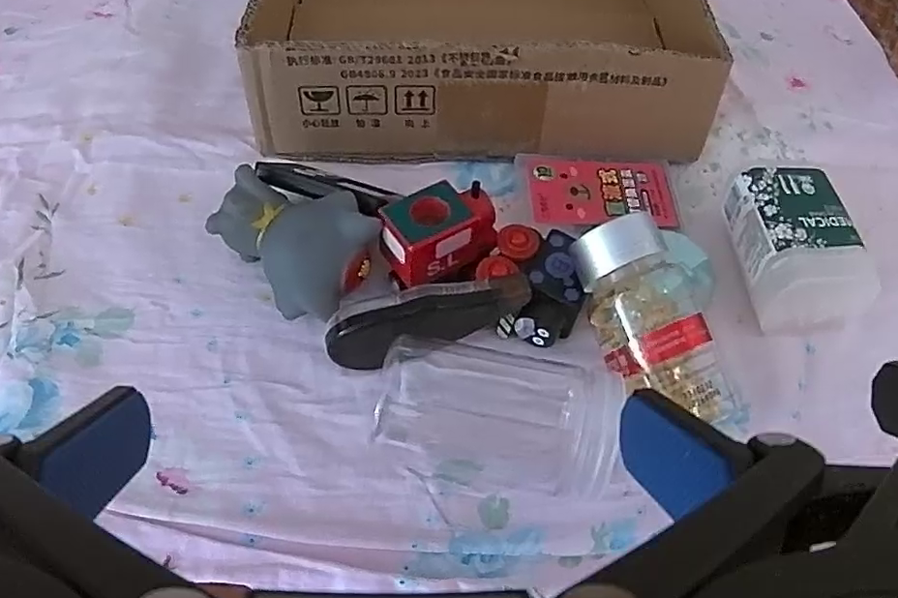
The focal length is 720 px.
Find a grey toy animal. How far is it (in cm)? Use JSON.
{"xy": [311, 248], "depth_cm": 30.5}
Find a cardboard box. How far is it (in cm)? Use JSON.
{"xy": [424, 12], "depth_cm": 46.3}
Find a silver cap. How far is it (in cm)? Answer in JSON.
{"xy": [623, 239], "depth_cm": 27.6}
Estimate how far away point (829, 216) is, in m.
0.308
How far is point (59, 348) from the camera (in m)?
0.312
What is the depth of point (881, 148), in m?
0.397
